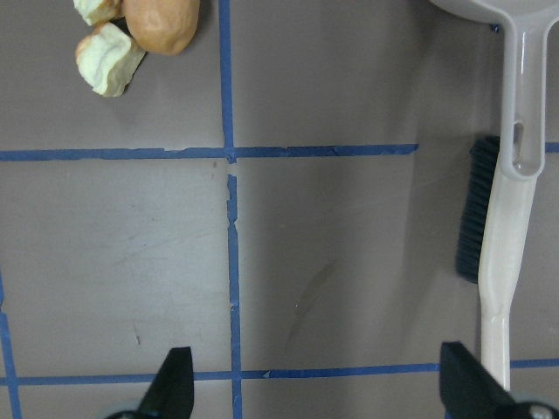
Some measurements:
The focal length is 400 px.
**Question:** Is the brush handle @ column 511, row 198 on the left or right of the gripper as seen in the photo?
**Answer:** Right.

**Question:** Vertical misalignment, gripper frame, to the brush handle @ column 511, row 198: how much and which way?
**Answer:** 45 mm up.

